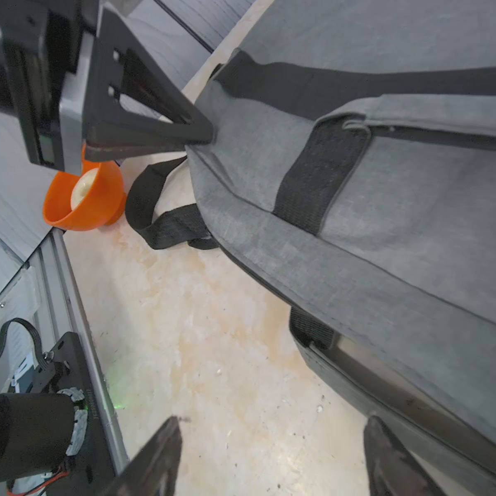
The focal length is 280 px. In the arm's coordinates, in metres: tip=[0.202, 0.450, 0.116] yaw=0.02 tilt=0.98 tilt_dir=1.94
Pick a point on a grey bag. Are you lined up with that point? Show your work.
Grey bag: pixel (433, 169)
Where the gripper would land if it went straight down: (346, 408)
Offset right in the image: about 0.067 m
Offset up in the image: about 0.090 m
Image right, in the arm's axes = (cos(yaw), sin(yaw)) = (cos(0.02), sin(0.02)) = (1.000, 0.020)
Image up, in the arm's axes = (-sin(yaw), cos(yaw)) = (-0.020, 1.000)
Move = offset right * image right + offset up * image up = 0.067 * (1.000, 0.020) + 0.090 * (-0.020, 1.000) = (0.065, 0.091) m
Target = tip + move = (0.202, 0.450) + (0.065, 0.091) = (0.267, 0.541) m
Distance to move = sqrt(0.065^2 + 0.091^2) = 0.112 m
Lined up (within 0.02 m)? 0.112 >= 0.02, so no
